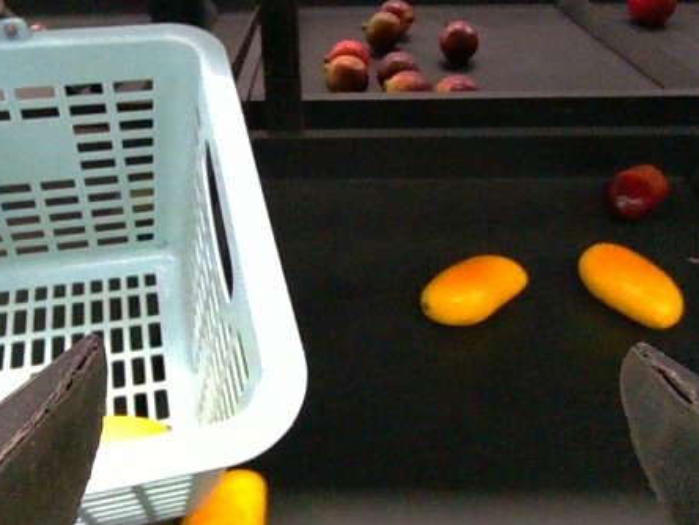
* **the red apple at (638, 188) / the basket at (232, 309) distance:** 66.1 cm
* **more distant of the basket at (232, 309) / the red apple at (638, 188):** the red apple
* **grip width for the red apple at (638, 188):** 7.3 cm
